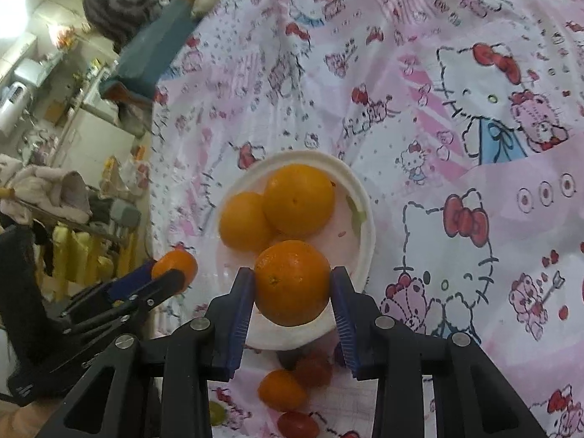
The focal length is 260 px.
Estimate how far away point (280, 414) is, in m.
0.194
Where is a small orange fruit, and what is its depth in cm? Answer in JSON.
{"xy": [292, 271], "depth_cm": 11.6}
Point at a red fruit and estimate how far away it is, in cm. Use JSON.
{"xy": [298, 427], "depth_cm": 16.4}
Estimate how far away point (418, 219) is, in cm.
18.3
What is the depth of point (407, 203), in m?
0.191
